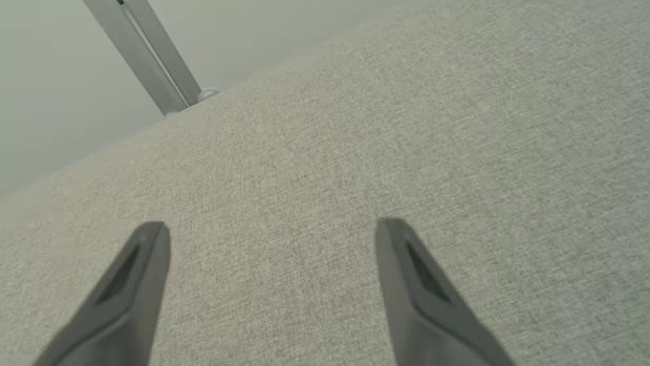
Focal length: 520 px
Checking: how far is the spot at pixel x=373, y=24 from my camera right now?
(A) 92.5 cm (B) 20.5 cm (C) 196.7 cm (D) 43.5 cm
(D) 43.5 cm
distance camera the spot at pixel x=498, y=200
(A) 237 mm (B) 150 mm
(A) 237 mm
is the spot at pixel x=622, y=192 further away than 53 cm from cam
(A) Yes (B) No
(B) No
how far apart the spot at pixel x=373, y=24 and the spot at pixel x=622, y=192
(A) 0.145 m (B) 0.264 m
(B) 0.264 m
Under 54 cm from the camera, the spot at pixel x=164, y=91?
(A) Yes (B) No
(B) No
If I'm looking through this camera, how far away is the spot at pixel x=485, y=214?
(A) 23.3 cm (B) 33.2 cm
(A) 23.3 cm
